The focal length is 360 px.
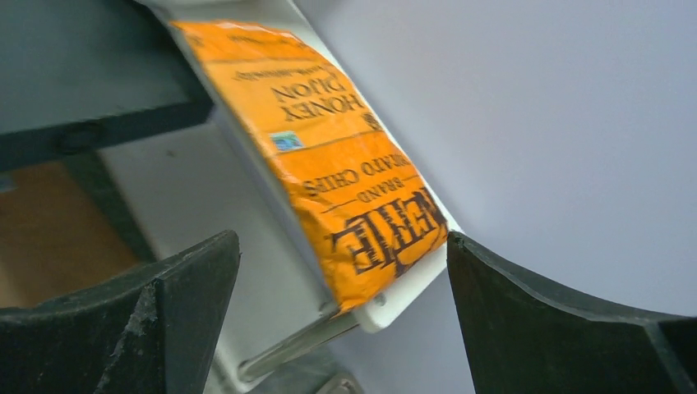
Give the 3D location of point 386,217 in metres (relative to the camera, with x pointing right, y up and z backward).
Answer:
(0.025, -0.018, -0.286)

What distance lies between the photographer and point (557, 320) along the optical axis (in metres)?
0.067

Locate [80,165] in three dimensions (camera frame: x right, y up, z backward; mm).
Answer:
(-422, 46, -543)

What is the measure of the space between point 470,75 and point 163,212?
45.6cm

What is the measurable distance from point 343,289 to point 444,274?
254 millimetres

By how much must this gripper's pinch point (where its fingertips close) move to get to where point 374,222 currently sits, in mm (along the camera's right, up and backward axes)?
(21, -3, -127)

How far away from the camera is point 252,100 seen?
0.288 meters

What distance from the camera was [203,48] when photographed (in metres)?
0.294

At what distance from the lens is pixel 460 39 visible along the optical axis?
0.383 metres

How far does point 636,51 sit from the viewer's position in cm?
30.2

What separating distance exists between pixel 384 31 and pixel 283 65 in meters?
0.162

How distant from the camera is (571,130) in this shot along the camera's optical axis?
346 mm

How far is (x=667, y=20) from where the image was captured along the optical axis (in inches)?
11.26

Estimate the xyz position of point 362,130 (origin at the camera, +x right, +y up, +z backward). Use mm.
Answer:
(6, 60, -330)

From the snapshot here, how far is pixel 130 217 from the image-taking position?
549 millimetres

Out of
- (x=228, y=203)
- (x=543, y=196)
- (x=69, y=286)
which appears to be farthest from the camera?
(x=228, y=203)

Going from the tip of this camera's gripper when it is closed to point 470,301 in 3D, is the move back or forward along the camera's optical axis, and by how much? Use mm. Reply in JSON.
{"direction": "back", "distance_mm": 32}

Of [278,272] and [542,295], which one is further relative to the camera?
[278,272]

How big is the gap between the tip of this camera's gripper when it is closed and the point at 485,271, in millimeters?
63

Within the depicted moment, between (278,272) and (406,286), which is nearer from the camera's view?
(406,286)

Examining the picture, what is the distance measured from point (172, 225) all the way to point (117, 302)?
0.495m

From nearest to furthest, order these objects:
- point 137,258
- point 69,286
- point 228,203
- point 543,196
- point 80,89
1. point 80,89
2. point 543,196
3. point 69,286
4. point 137,258
5. point 228,203

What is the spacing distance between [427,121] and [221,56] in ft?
0.790

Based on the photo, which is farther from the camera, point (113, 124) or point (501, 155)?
point (501, 155)

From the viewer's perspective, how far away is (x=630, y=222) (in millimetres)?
336

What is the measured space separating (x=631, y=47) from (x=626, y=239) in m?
0.176

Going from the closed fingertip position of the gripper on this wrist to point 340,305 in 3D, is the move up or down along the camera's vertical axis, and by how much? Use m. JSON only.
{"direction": "down", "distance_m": 0.060}
